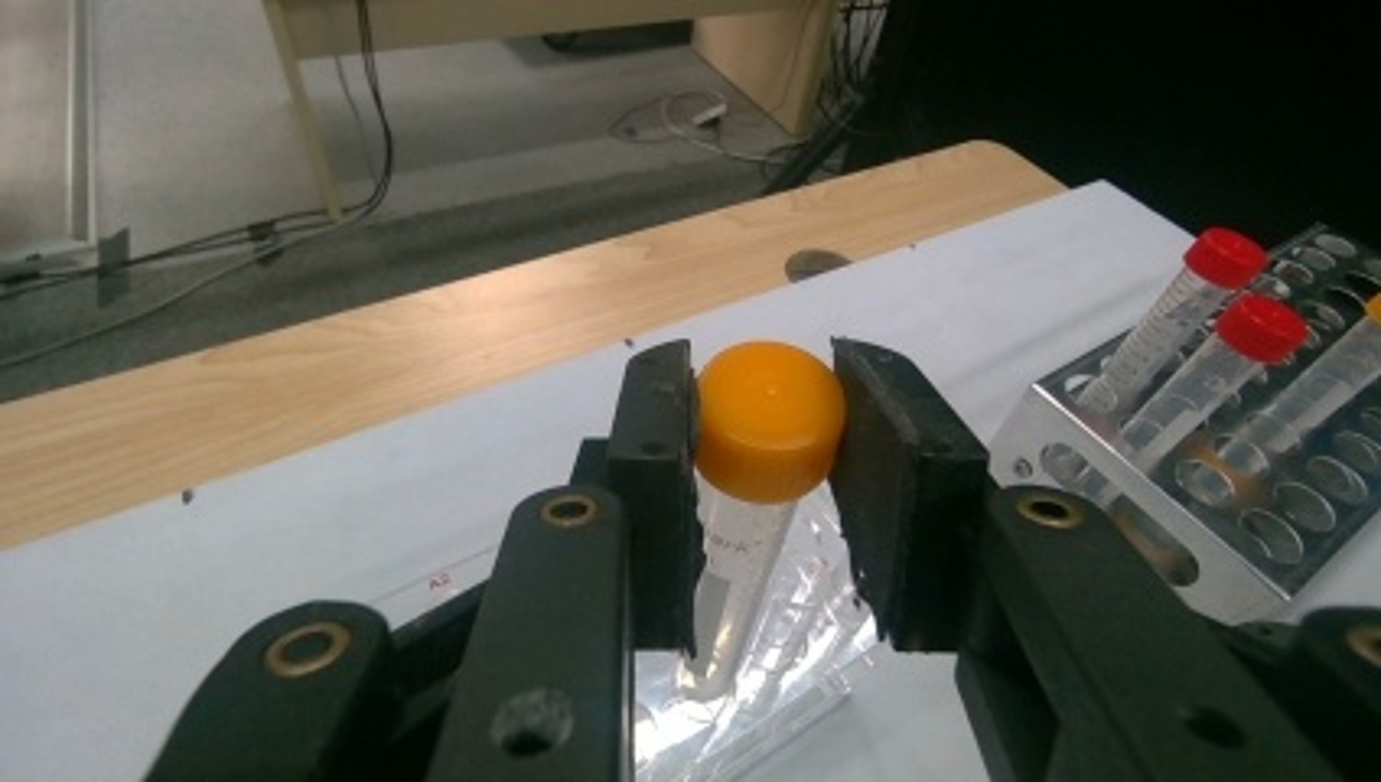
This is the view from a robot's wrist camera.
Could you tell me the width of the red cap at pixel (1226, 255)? ~21 mm
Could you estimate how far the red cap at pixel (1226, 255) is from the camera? ~231 mm
